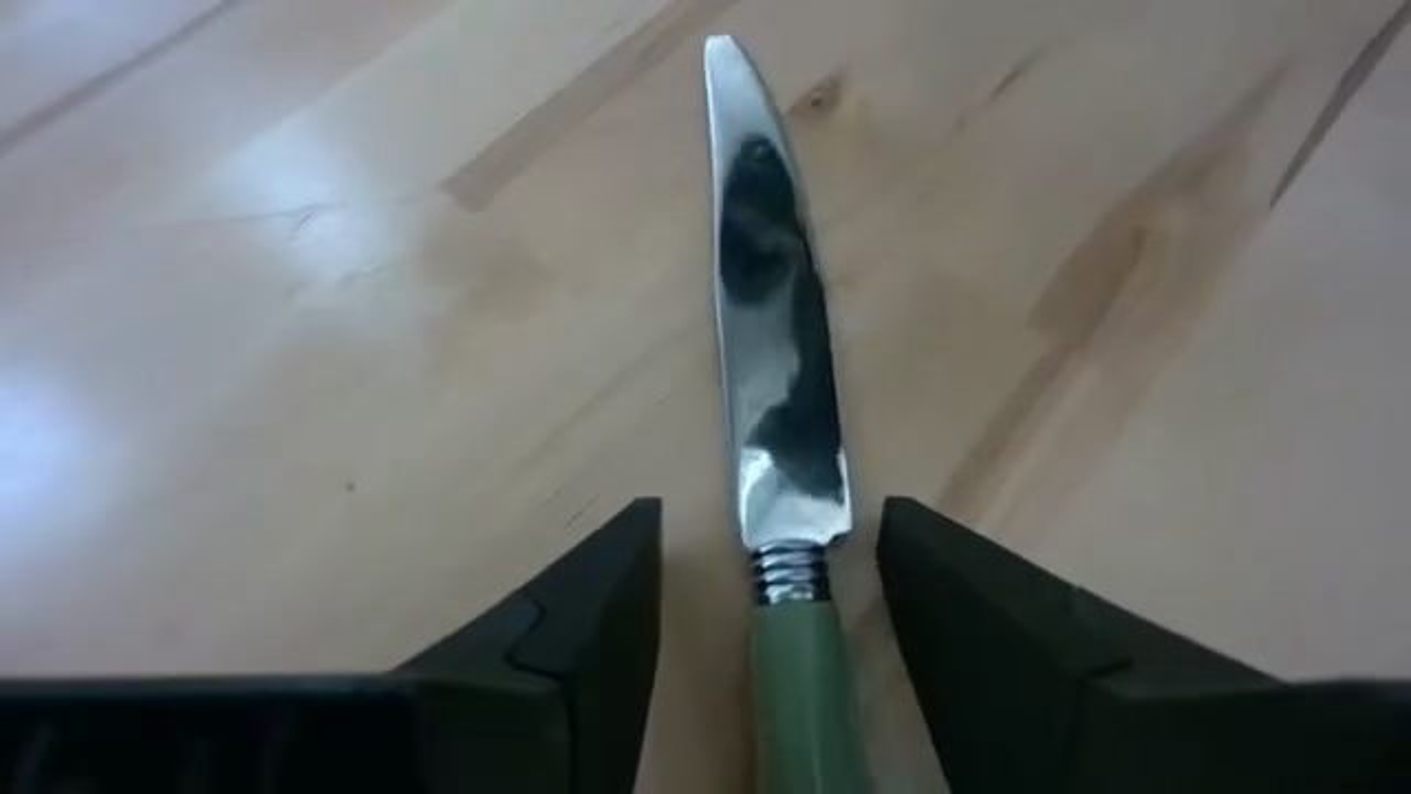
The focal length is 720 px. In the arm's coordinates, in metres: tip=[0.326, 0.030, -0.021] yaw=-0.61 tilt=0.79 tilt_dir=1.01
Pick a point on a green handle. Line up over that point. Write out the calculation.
Green handle: pixel (799, 684)
Where the gripper would land: (777, 528)
Offset right in the picture ≈ 0.002 m
Offset up in the picture ≈ -0.023 m
Picture right, in the arm's axes = (cos(yaw), sin(yaw)) = (cos(-0.61), sin(-0.61)) = (0.820, -0.573)
Picture up, in the arm's axes = (-sin(yaw), cos(yaw)) = (0.573, 0.820)
Move = offset right * picture right + offset up * picture up = 0.002 * (0.820, -0.573) + (-0.023) * (0.573, 0.820) = (-0.012, -0.020) m
New position = tip + move = (0.326, 0.030) + (-0.012, -0.020) = (0.314, 0.010) m
Length of the move = sqrt((-0.012)^2 + (-0.020)^2) = 0.023 m
Lined up already (within 0.02 m)? 0.023 >= 0.02, so no
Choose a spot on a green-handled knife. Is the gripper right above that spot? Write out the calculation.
Green-handled knife: pixel (777, 398)
Where the gripper would land: (777, 528)
Offset right in the picture ≈ 0.001 m
Offset up in the picture ≈ 0.016 m
Picture right, in the arm's axes = (cos(yaw), sin(yaw)) = (cos(-0.61), sin(-0.61)) = (0.820, -0.573)
Picture up, in the arm's axes = (-sin(yaw), cos(yaw)) = (0.573, 0.820)
Move = offset right * picture right + offset up * picture up = 0.001 * (0.820, -0.573) + 0.016 * (0.573, 0.820) = (0.010, 0.013) m
New position = tip + move = (0.326, 0.030) + (0.010, 0.013) = (0.336, 0.043) m
Length of the move = sqrt(0.010^2 + 0.013^2) = 0.016 m
Lined up (within 0.02 m)? 0.016 < 0.02, so yes
